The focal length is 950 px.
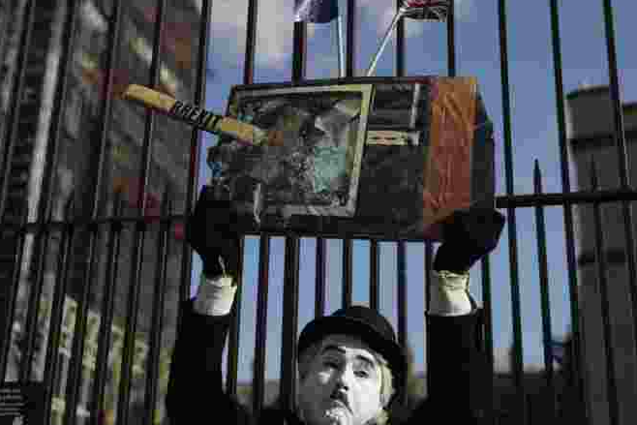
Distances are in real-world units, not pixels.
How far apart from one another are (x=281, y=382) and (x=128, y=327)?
3.51 ft

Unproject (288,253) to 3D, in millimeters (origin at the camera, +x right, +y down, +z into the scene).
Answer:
(-164, 227, 5339)

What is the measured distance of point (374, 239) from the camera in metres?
3.99

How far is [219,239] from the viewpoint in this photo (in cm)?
364

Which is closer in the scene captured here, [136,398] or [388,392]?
[388,392]

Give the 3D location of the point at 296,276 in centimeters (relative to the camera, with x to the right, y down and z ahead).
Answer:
(-12, 36, 533)

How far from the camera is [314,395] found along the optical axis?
141 inches

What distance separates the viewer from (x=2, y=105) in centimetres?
3570

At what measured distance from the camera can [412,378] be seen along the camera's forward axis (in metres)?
38.4

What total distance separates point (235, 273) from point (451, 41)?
2377mm

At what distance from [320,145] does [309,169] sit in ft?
0.41

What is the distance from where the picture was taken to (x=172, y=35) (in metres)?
45.1

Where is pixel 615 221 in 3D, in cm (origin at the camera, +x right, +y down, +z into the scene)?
(853, 25, 2721)

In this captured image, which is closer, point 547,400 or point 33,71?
point 547,400

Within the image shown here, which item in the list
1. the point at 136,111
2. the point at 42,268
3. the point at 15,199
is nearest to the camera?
the point at 42,268

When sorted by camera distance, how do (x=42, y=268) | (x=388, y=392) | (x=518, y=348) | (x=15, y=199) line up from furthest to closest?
(x=15, y=199), (x=42, y=268), (x=518, y=348), (x=388, y=392)

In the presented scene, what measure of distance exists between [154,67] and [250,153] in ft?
6.64

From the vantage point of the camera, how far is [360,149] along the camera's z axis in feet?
13.6

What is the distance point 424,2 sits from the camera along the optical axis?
16.9 ft

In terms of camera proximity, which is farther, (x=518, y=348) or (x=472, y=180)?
(x=518, y=348)

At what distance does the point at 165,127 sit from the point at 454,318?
3282cm

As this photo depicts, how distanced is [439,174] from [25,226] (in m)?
3.01

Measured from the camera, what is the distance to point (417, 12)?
518cm
